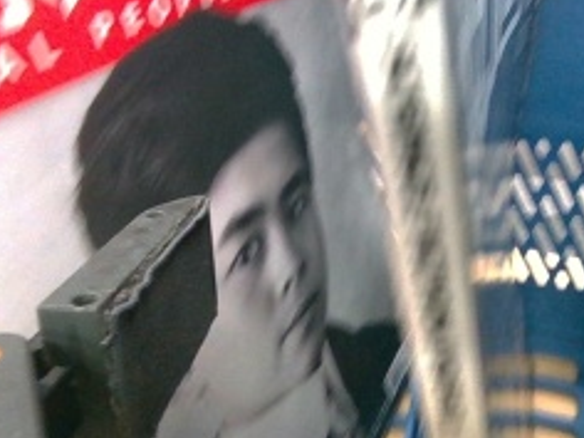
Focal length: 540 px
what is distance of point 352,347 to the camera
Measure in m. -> 0.253 metres.
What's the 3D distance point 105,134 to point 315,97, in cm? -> 10.3 centimetres.
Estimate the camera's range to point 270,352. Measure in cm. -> 20.3 centimetres.
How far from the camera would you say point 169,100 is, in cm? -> 15.5 centimetres.
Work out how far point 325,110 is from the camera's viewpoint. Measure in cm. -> 22.8 centimetres.
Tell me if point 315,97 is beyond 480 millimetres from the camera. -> Nope.
